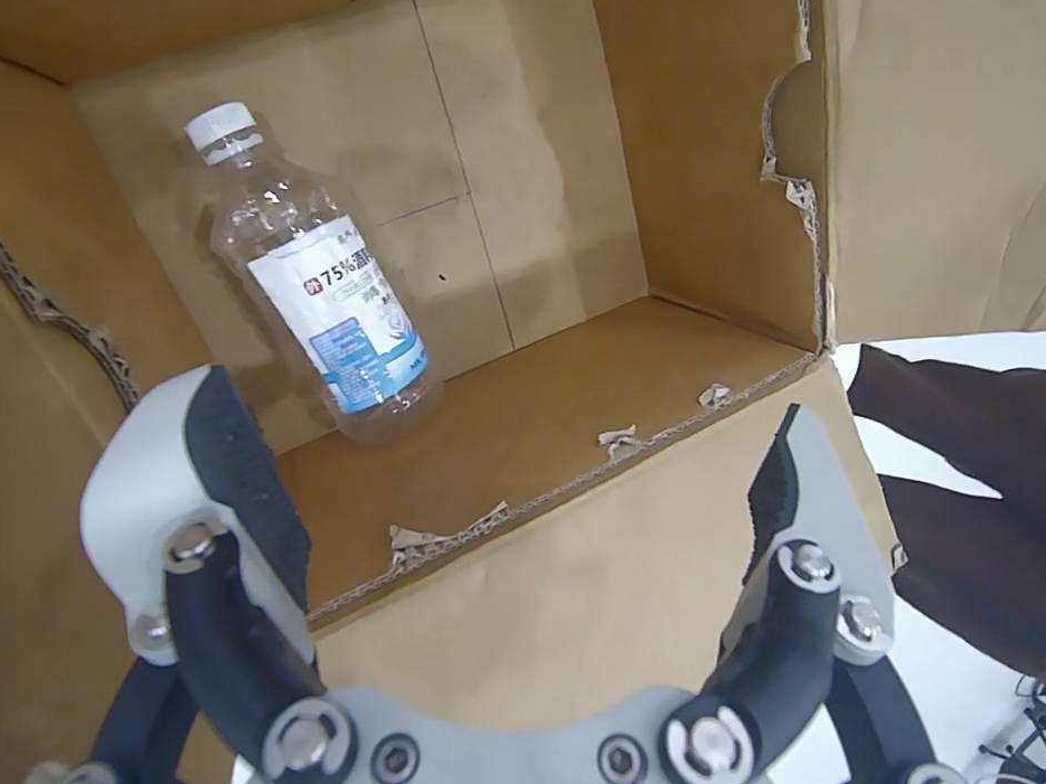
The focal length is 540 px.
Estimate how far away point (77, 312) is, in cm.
17.3
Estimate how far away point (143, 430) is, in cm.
9.4
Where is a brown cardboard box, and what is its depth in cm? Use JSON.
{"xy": [552, 40], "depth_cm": 31.8}
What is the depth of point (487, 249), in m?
0.348
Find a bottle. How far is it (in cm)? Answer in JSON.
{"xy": [293, 249], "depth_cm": 25.0}
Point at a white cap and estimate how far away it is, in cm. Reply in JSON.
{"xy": [228, 119], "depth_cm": 23.9}
